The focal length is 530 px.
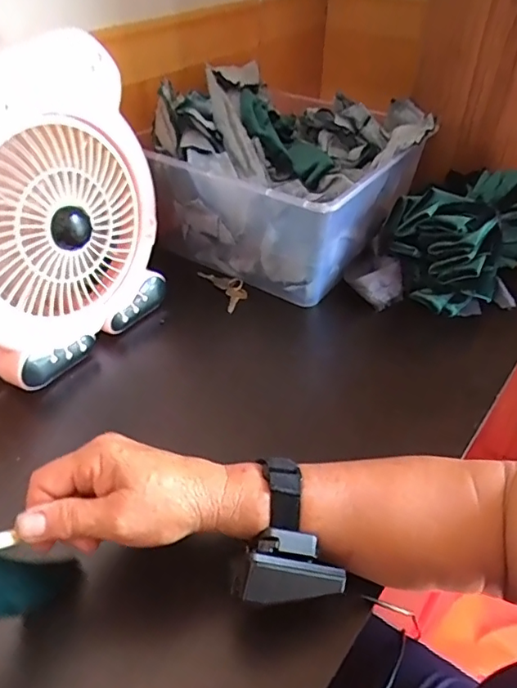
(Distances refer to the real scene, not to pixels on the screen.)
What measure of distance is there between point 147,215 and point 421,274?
1.046 ft

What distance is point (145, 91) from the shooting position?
64.6 cm

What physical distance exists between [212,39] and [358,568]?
79.2cm

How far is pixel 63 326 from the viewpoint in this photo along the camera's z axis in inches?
20.31

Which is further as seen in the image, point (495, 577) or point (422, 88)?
point (422, 88)

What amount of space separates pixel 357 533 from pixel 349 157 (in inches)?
18.36

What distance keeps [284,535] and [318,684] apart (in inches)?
4.24

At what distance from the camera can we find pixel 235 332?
59.2 centimetres

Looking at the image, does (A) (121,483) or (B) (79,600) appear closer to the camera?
(A) (121,483)

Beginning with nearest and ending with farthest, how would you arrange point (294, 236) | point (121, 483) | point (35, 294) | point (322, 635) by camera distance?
point (121, 483) → point (322, 635) → point (35, 294) → point (294, 236)

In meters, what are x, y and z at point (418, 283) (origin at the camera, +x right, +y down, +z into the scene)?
(0.189, -0.071, 0.627)

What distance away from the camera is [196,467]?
346 millimetres

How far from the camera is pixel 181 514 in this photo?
1.065 feet

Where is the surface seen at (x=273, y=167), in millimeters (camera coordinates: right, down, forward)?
(18, -215, 642)

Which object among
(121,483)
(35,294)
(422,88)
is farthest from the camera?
(422,88)

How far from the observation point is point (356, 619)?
1.185 feet

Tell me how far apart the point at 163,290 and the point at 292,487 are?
329mm

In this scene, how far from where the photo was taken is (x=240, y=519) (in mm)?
336

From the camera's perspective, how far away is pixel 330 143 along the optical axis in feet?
2.132

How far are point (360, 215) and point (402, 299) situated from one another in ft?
0.369

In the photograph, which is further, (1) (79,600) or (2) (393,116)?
(2) (393,116)

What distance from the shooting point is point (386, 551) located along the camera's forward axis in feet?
1.130

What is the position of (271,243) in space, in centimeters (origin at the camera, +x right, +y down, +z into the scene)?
(1.4, -11.3, 59.3)
